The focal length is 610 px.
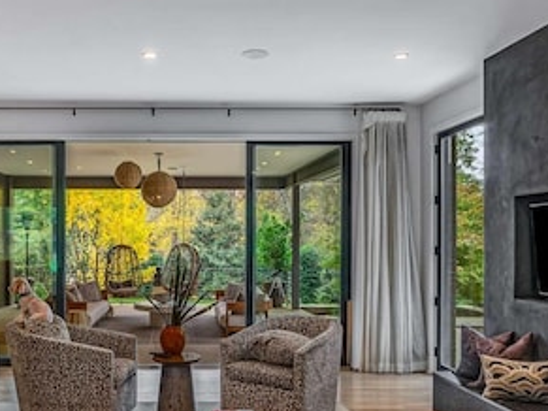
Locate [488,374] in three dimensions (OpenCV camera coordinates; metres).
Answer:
(1.39, 1.13, 4.24)

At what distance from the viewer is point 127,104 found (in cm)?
612

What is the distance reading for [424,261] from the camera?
21.4ft

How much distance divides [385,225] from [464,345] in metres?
1.82

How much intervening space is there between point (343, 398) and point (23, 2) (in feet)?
12.8

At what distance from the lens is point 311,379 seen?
4232mm

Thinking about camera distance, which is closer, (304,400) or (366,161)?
(304,400)

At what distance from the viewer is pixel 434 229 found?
6457mm

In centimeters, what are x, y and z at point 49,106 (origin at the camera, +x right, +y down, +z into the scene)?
(-229, -101, 600)

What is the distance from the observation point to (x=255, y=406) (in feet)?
14.0

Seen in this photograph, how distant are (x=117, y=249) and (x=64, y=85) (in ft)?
9.73

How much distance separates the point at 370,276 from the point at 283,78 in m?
2.25

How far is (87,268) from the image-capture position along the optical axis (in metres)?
7.01

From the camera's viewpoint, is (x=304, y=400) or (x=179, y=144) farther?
(x=179, y=144)

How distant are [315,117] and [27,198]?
10.4 feet

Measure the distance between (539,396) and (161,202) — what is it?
457cm

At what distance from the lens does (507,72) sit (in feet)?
15.9

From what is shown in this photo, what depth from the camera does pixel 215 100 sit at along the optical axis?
20.3 ft

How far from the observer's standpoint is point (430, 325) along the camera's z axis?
6425 mm

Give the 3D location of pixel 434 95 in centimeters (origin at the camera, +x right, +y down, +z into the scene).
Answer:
(149, -104, 632)

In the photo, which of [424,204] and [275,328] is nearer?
[275,328]
